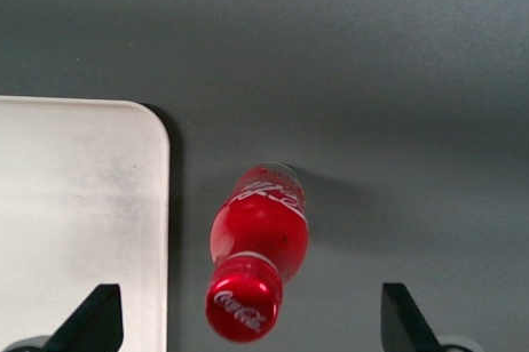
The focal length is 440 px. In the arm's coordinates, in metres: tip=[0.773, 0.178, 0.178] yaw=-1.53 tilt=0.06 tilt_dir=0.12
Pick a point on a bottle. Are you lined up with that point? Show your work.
Bottle: at (257, 244)
Where the gripper would land: (247, 289)
Error right in the image: about 0.001 m
Error up in the image: about 0.006 m
Image right, in the arm's axes = (cos(yaw), sin(yaw)) = (cos(-1.53), sin(-1.53)) = (0.041, -0.999)
Image up, in the arm's axes = (-sin(yaw), cos(yaw)) = (0.999, 0.041)
Move = error right * image right + error up * image up = 0.001 * (0.041, -0.999) + 0.006 * (0.999, 0.041) = (0.006, -0.001) m
Target = tip + move = (0.773, 0.178) + (0.006, -0.001) = (0.779, 0.177) m
Length of the move = sqrt(0.006^2 + (-0.001)^2) = 0.006 m
Lined up (within 0.02 m)? 0.006 < 0.02, so yes
